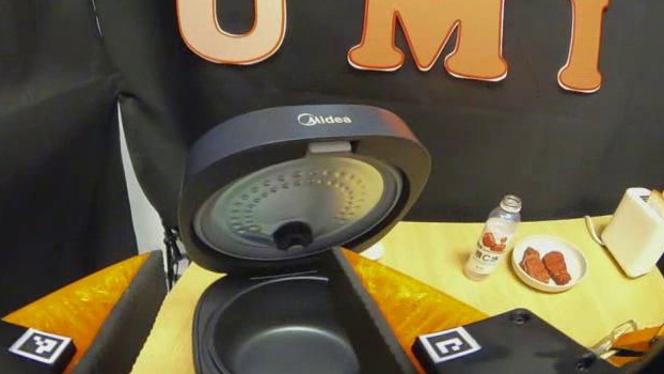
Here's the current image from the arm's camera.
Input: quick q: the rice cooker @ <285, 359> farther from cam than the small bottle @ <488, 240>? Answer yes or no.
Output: no
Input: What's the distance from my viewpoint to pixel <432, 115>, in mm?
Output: 709 millimetres
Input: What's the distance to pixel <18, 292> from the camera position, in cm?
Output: 52 centimetres
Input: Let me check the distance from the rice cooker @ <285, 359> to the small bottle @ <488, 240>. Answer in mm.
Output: 402 millimetres
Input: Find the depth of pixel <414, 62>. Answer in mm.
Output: 657 millimetres
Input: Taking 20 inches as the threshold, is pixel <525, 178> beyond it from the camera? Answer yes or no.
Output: yes
